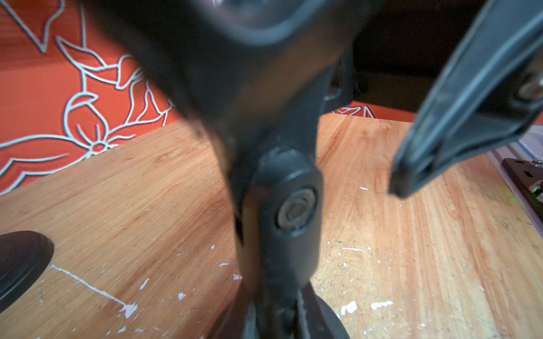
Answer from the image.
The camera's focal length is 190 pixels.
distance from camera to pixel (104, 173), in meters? 0.351m
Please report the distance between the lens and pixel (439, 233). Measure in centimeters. 21.8cm
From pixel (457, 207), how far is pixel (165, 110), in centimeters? 67.8cm
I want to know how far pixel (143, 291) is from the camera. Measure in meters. 0.182m
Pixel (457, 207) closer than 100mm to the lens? no
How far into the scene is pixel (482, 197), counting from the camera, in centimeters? 25.9cm
